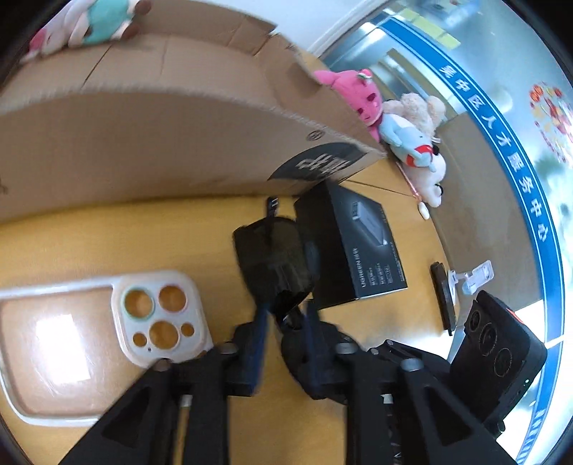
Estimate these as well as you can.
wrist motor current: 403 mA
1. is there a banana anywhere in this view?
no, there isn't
2. Less than 0.9 m from the camera: is that where the spot at (470, 229) is? (yes/no)
Yes
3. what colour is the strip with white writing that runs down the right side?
blue
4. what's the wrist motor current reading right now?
the wrist motor current is 403 mA.
5. Let me check the distance from the spot at (275, 258) to the spot at (197, 307).
Roughly 0.056 m
6. How much distance separates the camera from the spot at (275, 258)?
Roughly 0.136 m
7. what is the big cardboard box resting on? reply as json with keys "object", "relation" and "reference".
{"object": "cardboard box", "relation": "on", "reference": "wooden table"}
